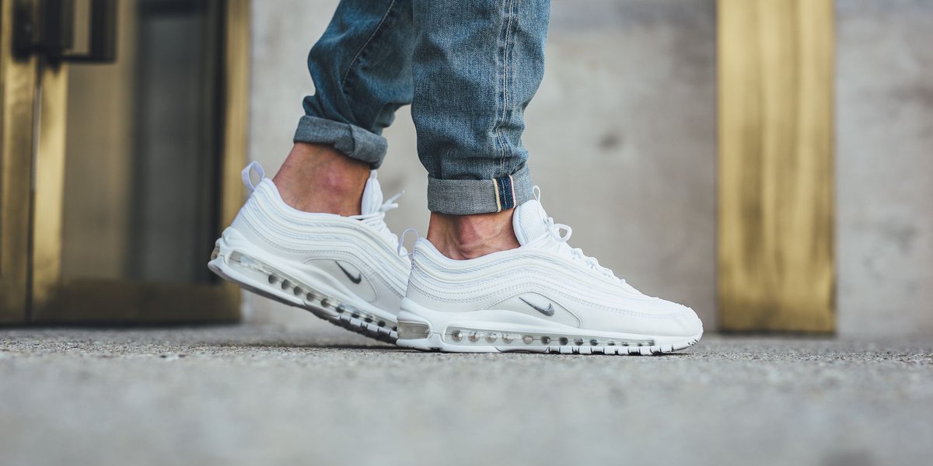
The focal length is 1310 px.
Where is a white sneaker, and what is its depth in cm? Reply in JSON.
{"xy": [533, 301], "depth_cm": 128.9}
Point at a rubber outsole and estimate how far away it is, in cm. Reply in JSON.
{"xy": [522, 335], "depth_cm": 129.1}
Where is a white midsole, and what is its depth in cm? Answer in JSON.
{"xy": [509, 325], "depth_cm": 128.8}
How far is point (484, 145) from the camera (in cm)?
125.3
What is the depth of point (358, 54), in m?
1.40
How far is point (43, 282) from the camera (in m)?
1.78
